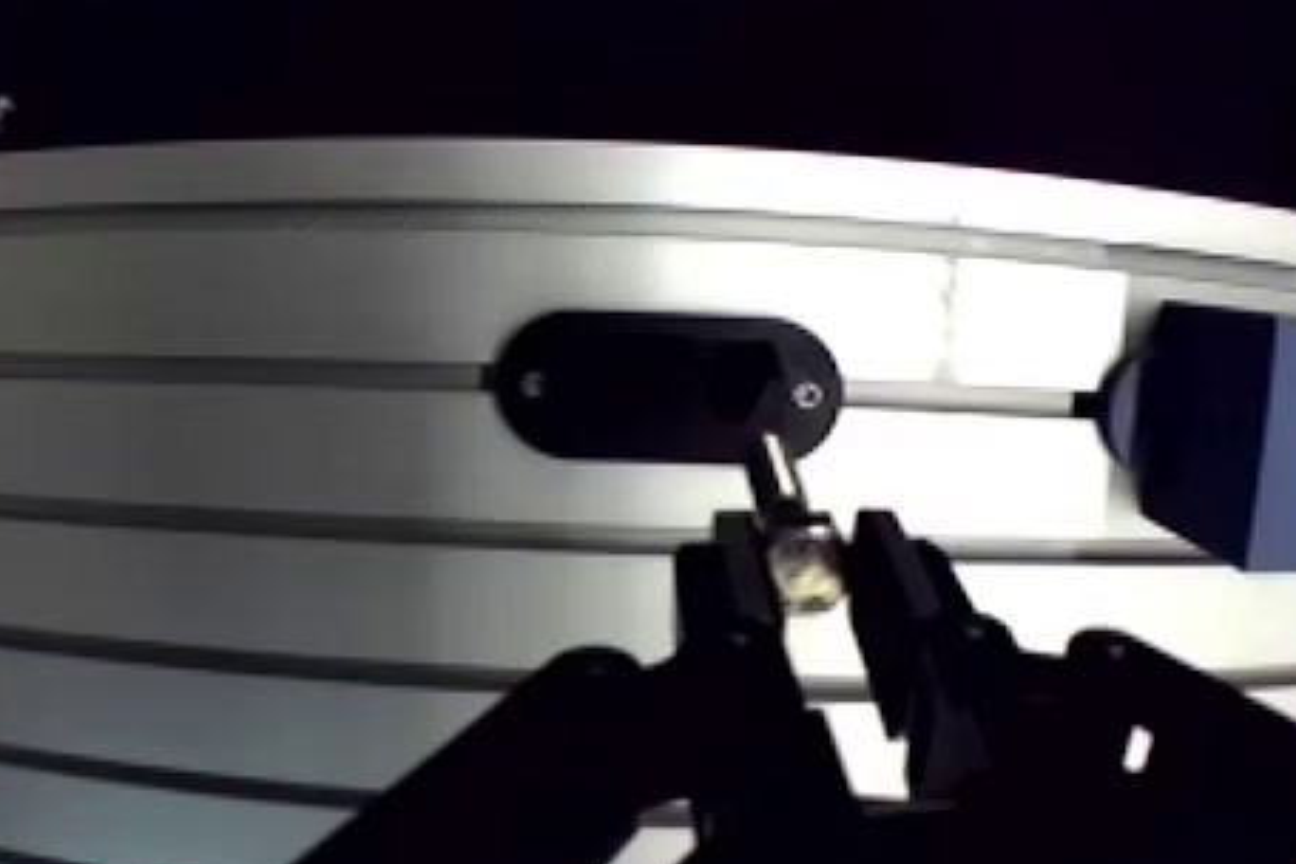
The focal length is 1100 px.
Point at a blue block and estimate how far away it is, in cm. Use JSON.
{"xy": [1277, 436], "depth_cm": 26.7}
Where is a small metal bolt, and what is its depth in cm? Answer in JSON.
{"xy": [788, 507], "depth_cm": 18.5}
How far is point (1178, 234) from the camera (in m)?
0.325
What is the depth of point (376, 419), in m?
0.336
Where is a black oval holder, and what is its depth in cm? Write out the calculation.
Position in the image: (652, 382)
Edge pixels: (661, 461), (668, 313)
Size in the image = √((668 - 661)² + (461 - 313)²) = 148 px
Physical size ≈ 4.4 cm
Distance from the camera = focal length × physical size / size in the image = 1100 × 4.4 / 148 = 32.7 cm
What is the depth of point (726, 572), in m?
0.159
